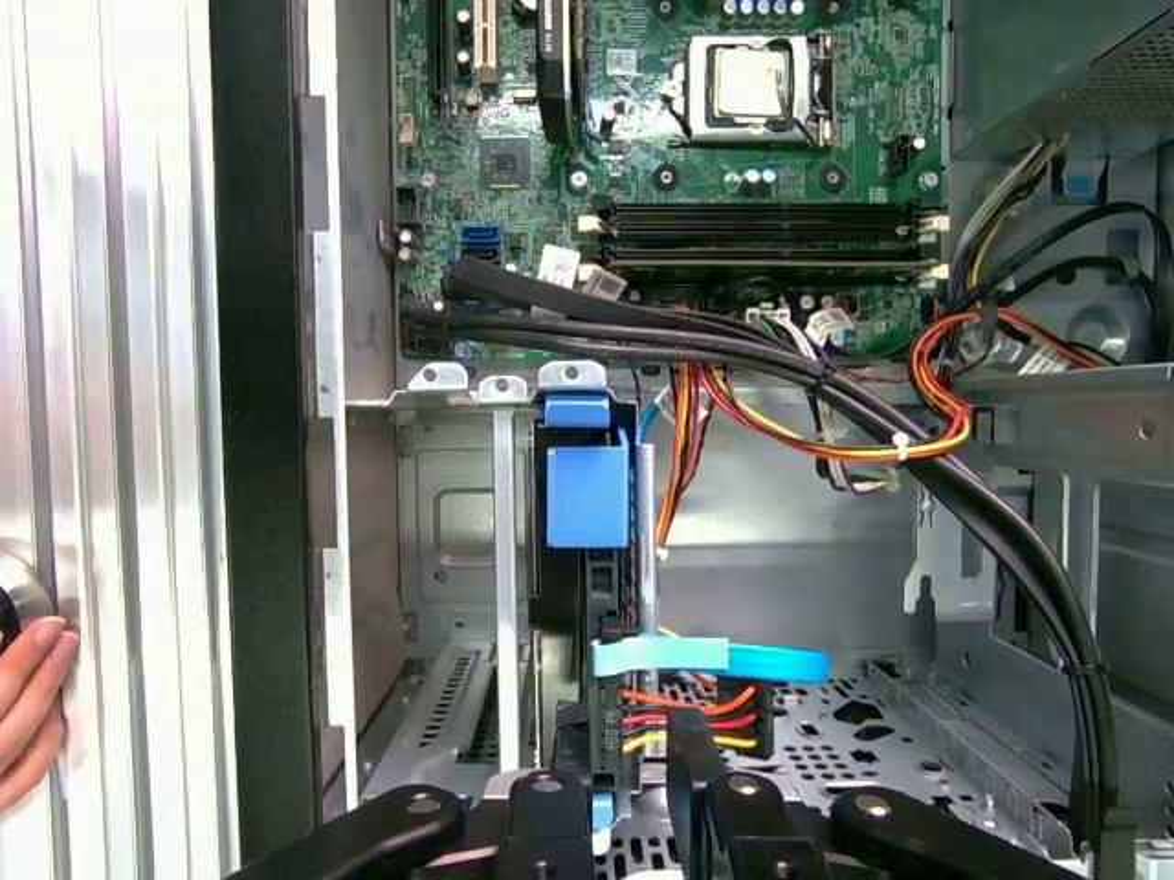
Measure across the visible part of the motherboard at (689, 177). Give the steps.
Actual span ~ 24.3 cm
Edges: (395, 177), (941, 177)
Apparent span = 941 - 395 = 546 px
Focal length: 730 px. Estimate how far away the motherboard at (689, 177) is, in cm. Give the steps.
Depth = focal length * actual span / apparent span = 730 * 24.3 / 546 = 32.5 cm
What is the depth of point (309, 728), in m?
0.171
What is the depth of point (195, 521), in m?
0.342
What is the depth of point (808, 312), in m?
0.317
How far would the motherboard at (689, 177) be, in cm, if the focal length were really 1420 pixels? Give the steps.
Depth = focal length * actual span / apparent span = 1420 * 24.3 / 546 = 63.2 cm
